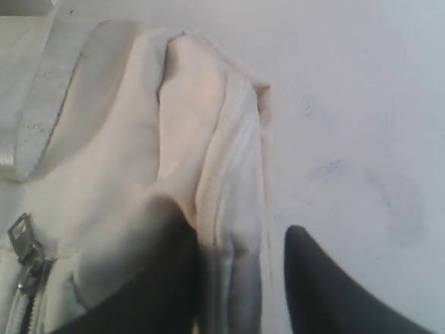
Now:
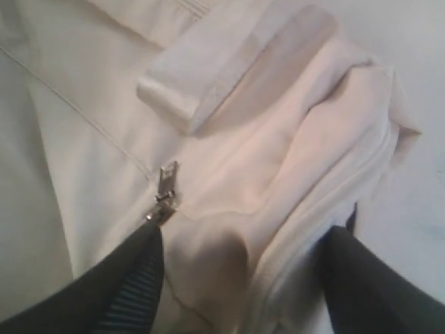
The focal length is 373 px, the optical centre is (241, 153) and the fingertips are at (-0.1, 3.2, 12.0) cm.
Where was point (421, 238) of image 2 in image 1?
[327, 180]
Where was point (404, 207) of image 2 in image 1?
[299, 161]
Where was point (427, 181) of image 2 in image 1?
[303, 128]
